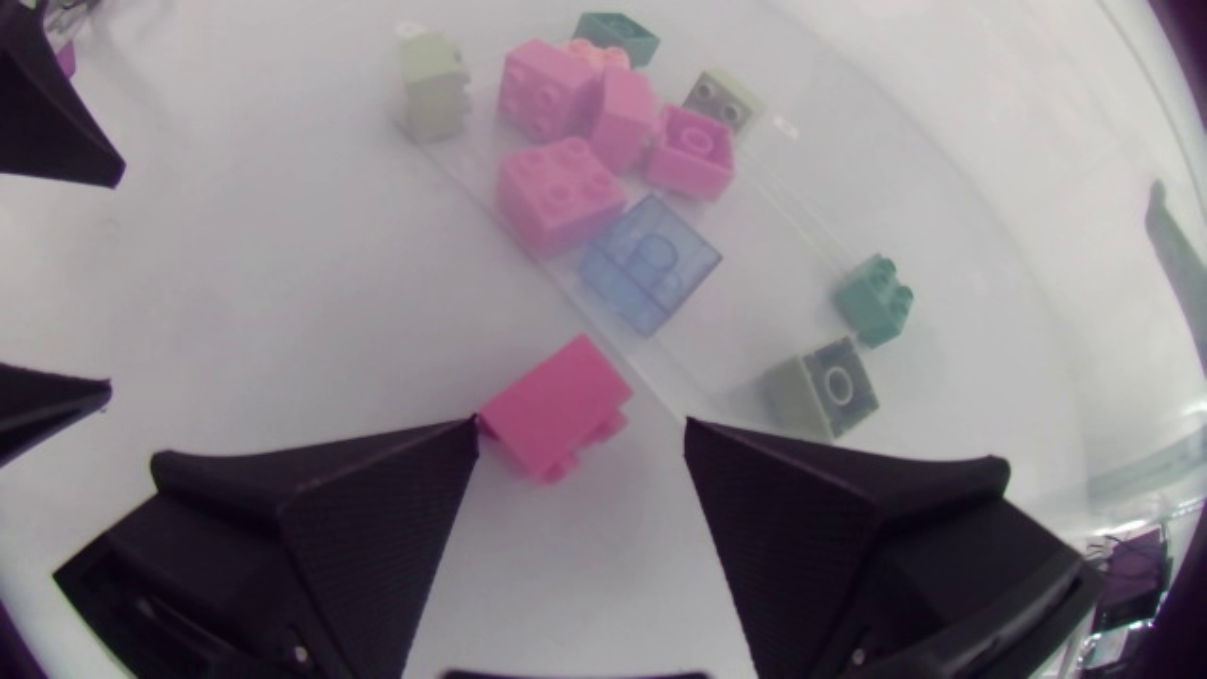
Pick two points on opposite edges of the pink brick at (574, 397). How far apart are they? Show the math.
True size ≈ 3.2 cm
Opposite edges: (506, 455), (612, 365)
Apparent size = √((612 - 506)² + (455 - 365)²) = 139 px
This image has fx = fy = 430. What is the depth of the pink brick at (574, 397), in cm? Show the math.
Depth = focal length · true size / apparent size = 430 · 3.2 / 139 = 9.9 cm
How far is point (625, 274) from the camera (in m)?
0.120
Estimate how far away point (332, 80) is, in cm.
15.6
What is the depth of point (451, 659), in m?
0.085
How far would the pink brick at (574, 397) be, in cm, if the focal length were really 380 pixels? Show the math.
Depth = focal length · true size / apparent size = 380 · 3.2 / 139 = 8.7 cm
